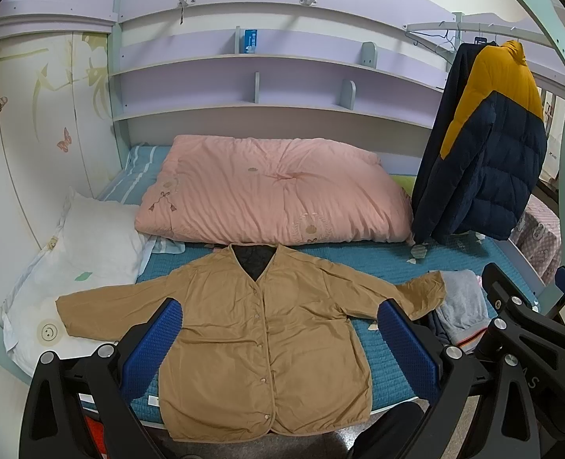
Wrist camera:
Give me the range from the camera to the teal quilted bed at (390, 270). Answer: The depth is 774mm.
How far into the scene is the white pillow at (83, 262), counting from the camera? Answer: Estimated at 548mm.
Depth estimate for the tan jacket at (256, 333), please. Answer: Close to 542mm.
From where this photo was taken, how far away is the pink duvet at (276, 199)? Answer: Roughly 761mm.
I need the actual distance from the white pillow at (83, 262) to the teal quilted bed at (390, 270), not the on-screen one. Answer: Roughly 1014mm.
